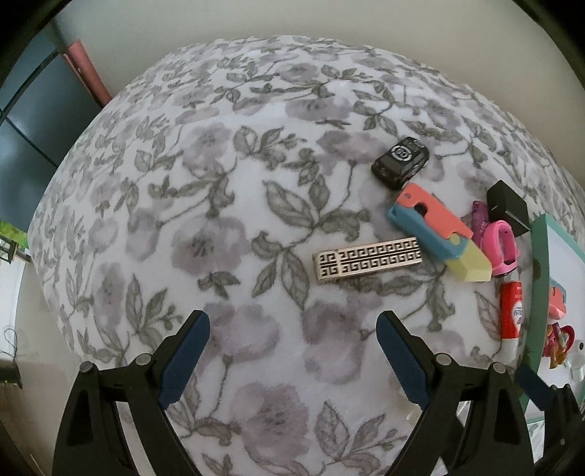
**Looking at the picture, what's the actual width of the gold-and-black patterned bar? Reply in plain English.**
The physical width of the gold-and-black patterned bar comes out to 2.0 cm.

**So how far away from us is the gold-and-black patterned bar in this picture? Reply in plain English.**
Seen from the camera, the gold-and-black patterned bar lies at a depth of 15.1 cm.

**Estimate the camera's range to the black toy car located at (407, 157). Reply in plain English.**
In camera coordinates, the black toy car located at (407, 157) has a depth of 16.1 cm.

